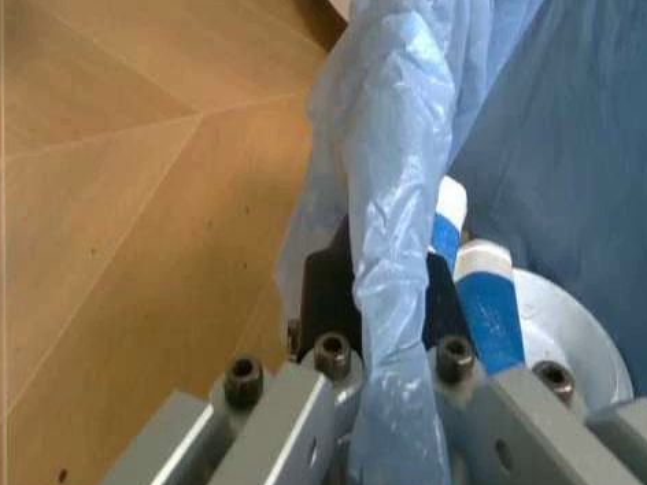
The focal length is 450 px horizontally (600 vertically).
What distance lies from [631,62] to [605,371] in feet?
0.36

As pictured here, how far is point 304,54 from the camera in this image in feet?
1.83

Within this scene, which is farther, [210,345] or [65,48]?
[65,48]

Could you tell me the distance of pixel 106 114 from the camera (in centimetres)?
49.3

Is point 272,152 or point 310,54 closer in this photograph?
point 272,152

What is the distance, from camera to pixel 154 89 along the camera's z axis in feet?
1.68

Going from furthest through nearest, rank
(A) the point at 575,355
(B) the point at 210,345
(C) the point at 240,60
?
(C) the point at 240,60
(B) the point at 210,345
(A) the point at 575,355

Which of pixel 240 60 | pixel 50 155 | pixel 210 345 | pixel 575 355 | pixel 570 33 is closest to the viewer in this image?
pixel 570 33

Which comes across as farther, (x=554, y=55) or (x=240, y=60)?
(x=240, y=60)

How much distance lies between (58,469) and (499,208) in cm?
37.5

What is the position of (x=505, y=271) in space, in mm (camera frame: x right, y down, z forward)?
(90, 11, 218)

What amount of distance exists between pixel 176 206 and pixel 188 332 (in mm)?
105

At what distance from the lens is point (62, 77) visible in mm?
504

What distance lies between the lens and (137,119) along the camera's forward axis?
0.49 metres

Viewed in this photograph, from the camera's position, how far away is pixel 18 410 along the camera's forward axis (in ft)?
1.25

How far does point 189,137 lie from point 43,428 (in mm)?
254

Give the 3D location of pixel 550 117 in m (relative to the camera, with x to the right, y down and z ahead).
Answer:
(0.112, -0.046, 0.215)

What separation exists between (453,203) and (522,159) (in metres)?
0.06

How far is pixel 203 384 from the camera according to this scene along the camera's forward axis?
0.41 meters

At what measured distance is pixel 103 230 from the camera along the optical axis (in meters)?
0.45

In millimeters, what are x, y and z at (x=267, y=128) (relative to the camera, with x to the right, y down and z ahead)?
(-64, -99, 512)

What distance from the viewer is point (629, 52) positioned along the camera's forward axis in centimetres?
18.6

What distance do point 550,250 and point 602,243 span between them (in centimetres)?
2.6
